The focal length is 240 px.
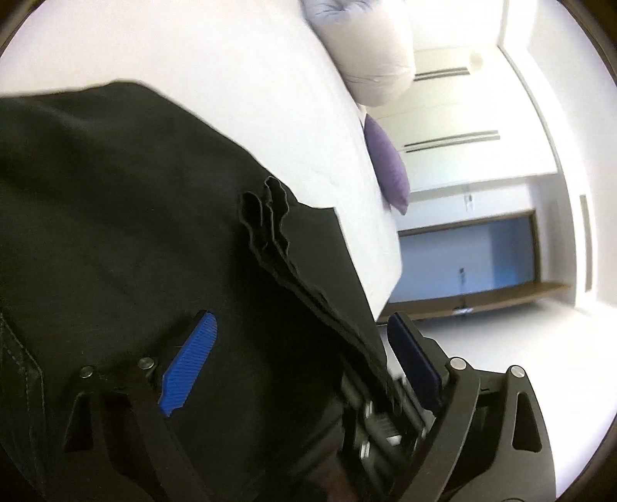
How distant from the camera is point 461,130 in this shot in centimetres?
219.5

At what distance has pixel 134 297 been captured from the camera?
9.5 centimetres

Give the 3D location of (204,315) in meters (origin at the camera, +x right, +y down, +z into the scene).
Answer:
(-0.049, 0.033, 0.111)

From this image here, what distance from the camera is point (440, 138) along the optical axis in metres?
2.382

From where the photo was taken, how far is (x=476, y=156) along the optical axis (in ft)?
7.405

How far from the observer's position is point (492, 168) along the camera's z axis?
2212 millimetres

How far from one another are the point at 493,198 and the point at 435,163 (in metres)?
0.986

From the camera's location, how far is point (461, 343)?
2.155 metres

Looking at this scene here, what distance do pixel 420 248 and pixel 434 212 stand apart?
56.6 centimetres

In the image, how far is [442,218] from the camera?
9.474 feet

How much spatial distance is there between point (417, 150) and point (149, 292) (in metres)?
3.210

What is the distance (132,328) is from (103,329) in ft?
0.052

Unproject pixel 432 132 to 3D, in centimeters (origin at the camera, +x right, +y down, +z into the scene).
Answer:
(163.8, -148.3, 238.9)

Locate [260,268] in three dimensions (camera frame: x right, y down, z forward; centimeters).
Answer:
(-3.0, 1.2, 17.2)

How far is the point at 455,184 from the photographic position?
100.03 inches

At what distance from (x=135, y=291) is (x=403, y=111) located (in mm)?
3185

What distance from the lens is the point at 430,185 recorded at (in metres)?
2.718
